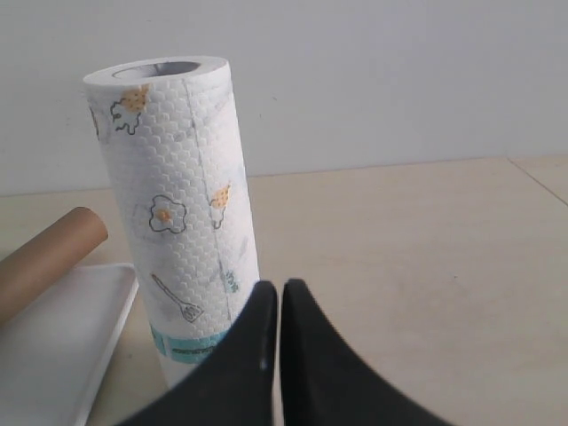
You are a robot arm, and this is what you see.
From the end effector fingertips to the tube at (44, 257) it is 412 mm.
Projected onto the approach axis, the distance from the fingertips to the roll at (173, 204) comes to 125 mm.
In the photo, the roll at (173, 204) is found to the left of the gripper.
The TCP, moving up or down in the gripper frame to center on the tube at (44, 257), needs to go 147 mm down.
